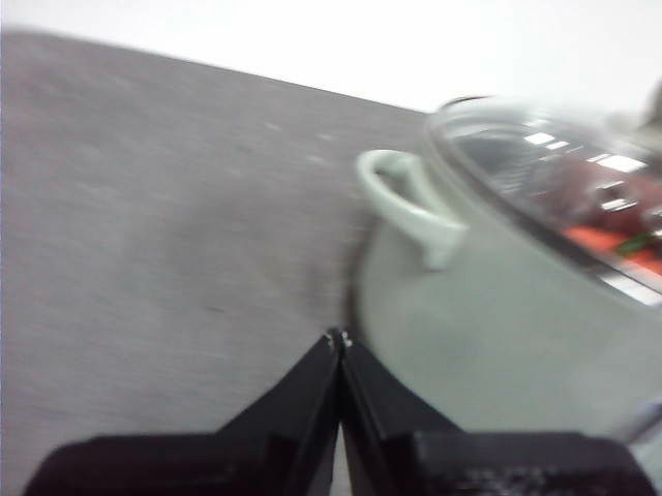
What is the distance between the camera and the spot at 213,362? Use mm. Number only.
263
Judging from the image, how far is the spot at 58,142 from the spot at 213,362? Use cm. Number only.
28.0
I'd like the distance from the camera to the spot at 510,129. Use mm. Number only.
324
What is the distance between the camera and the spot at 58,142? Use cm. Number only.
41.4
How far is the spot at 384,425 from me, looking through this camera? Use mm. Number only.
80
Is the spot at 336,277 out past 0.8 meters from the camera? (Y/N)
N
